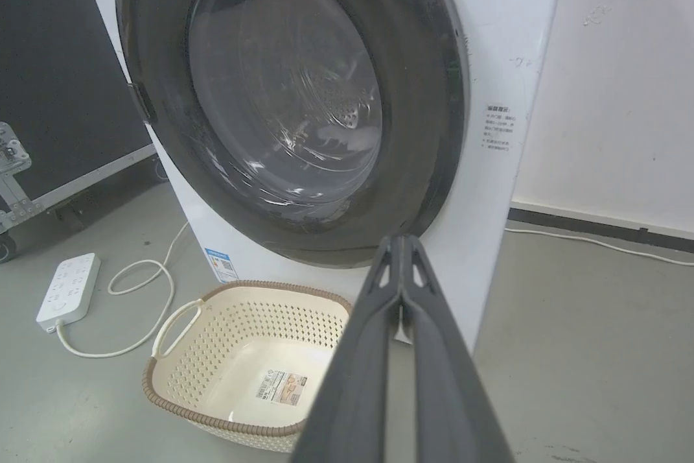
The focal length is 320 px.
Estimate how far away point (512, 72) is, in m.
0.300
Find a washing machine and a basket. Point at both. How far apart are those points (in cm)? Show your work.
Washing machine: pixel (335, 107), depth ≈ 42.7 cm
Basket: pixel (234, 377), depth ≈ 60.3 cm
Offset across the image ≈ 50.4 cm
Depth offset = 60.3 - 42.7 = 17.6 cm
Distance = √(offset across the image² + depth offset²) = √(50.4² + 17.6²) = 53.4 cm
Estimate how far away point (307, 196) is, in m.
0.496
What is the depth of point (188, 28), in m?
0.412
